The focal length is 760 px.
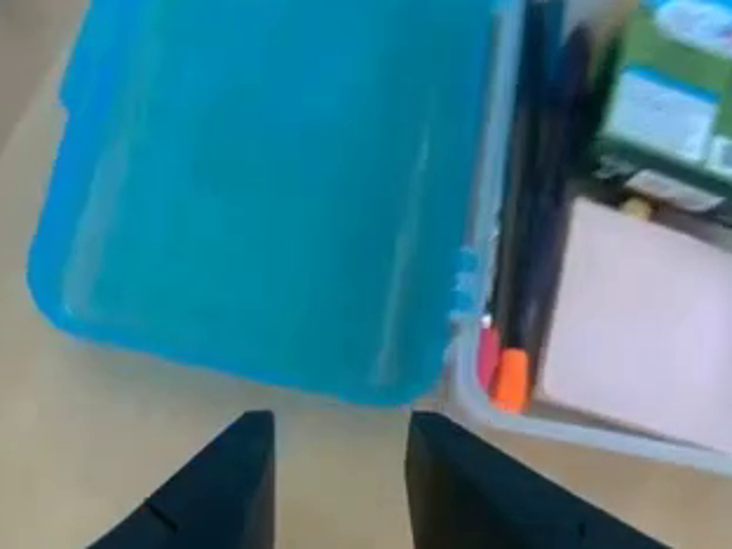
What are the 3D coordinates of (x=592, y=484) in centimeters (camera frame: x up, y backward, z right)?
(-7.4, -27.3, 7.8)

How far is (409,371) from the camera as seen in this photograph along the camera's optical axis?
0.26m

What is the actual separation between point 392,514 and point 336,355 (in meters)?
0.06

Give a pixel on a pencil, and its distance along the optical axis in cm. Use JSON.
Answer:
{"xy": [519, 172], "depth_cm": 29.7}

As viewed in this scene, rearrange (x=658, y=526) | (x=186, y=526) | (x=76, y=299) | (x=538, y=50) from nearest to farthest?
(x=186, y=526)
(x=76, y=299)
(x=658, y=526)
(x=538, y=50)

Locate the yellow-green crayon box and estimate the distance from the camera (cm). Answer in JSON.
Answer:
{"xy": [721, 59], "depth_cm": 29.2}

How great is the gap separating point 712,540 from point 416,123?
0.18 m

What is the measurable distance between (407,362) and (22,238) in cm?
14.6

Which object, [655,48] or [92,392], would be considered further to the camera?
[655,48]

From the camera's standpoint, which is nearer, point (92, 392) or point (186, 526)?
point (186, 526)

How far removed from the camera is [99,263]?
0.25 metres

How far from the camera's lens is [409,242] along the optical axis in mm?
287

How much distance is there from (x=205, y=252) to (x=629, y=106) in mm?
156

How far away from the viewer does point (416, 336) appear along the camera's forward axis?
0.27m

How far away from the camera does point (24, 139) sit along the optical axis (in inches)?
10.95

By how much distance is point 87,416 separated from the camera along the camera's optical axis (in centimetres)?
24.8

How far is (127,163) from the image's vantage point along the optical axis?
10.38 inches

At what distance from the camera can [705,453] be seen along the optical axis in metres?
0.28

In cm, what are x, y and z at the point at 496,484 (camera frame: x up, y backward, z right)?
(-2.3, -8.2, 1.4)
